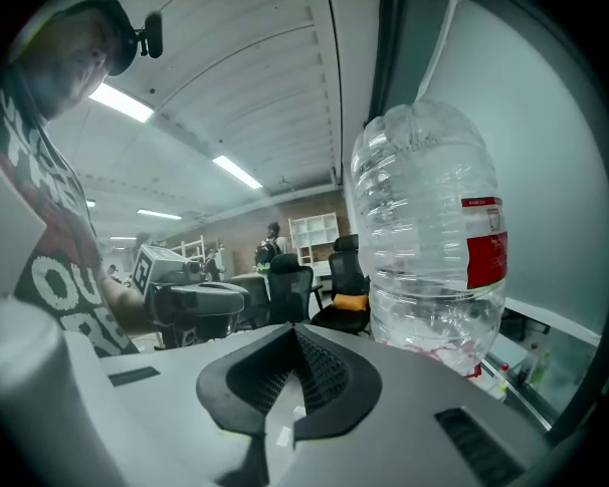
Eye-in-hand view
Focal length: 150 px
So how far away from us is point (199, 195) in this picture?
309.3 cm.

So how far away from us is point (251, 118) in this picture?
154.3 cm.

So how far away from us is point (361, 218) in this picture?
26.0 cm.

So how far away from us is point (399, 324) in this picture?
18.6 cm.

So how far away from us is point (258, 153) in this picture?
230.6 cm.

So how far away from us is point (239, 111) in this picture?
138.6 cm.

